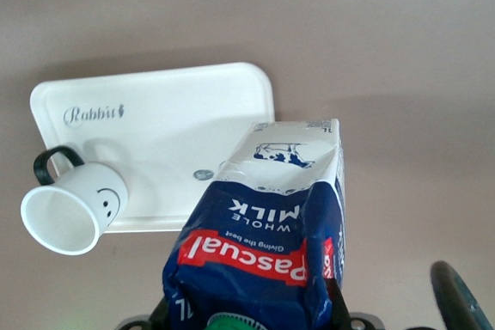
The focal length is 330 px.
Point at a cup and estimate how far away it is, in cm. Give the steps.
Position in the image: (67, 212)
Opposite edges: (48, 247), (90, 163)
Size in the image = √((90 − 48)² + (247 − 163)²) = 94 px
True size ≈ 11.4 cm
Depth = focal length × true size / size in the image = 330 × 11.4 / 94 = 40.0 cm
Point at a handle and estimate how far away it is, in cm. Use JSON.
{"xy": [43, 175], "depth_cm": 42.0}
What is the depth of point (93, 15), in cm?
37.8
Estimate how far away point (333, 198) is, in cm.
17.1
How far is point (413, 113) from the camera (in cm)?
39.0
